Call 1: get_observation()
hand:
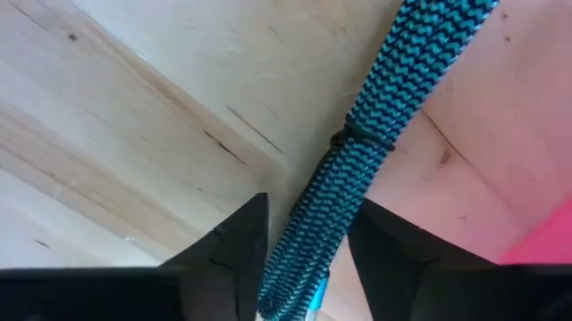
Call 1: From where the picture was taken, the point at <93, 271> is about 1.4 in away.
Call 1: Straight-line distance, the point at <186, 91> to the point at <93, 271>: 2.7 in.
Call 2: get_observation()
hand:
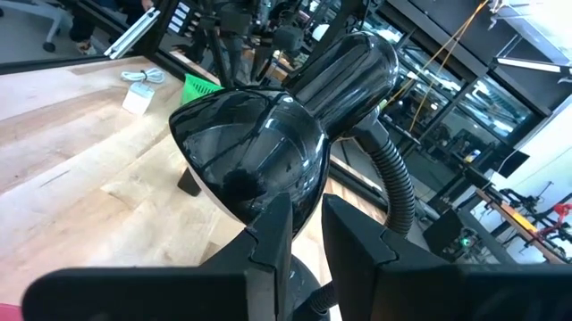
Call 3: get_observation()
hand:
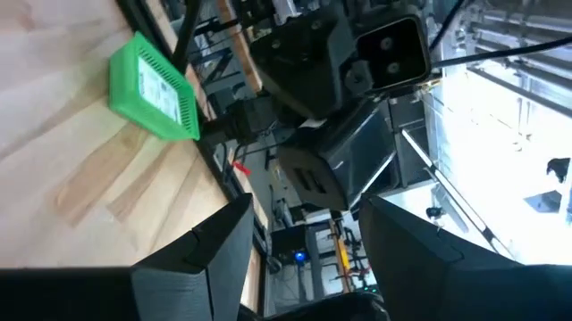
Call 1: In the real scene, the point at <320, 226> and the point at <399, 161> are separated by 1.4 in, point to point.
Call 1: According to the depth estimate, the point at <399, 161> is 3.9 in from the camera.
